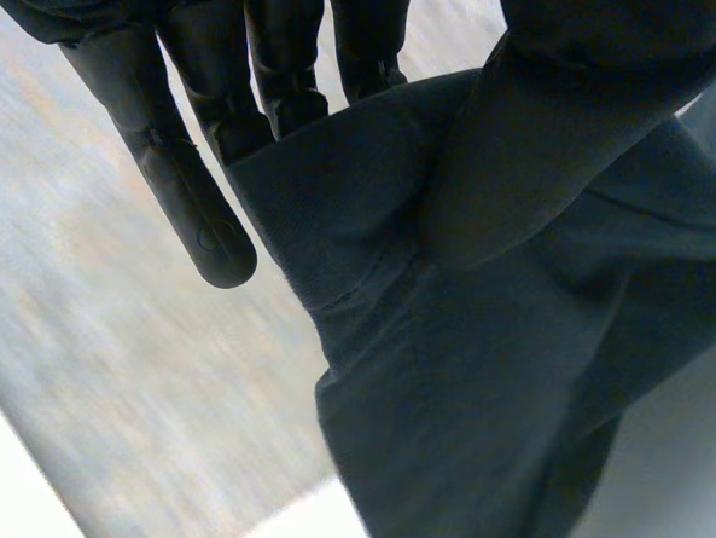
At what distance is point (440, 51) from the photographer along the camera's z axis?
64.3 centimetres

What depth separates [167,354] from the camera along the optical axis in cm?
57.5

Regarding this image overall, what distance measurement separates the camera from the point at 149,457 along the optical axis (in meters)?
0.567

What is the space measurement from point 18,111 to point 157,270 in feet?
0.825

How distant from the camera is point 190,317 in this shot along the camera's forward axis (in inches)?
22.86

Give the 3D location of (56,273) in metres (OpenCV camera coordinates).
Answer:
(-0.364, 0.006, 0.561)

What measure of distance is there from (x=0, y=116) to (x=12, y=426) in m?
0.370

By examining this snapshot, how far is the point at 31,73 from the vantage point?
56.8 centimetres

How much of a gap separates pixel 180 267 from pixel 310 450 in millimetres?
281

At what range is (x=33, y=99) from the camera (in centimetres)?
56.6

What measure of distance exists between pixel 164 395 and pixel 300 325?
185 mm

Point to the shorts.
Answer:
(484, 383)

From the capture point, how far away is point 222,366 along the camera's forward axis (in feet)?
1.915

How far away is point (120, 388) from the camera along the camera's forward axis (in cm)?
56.6

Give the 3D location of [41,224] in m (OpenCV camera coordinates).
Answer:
(-0.381, -0.054, 0.561)
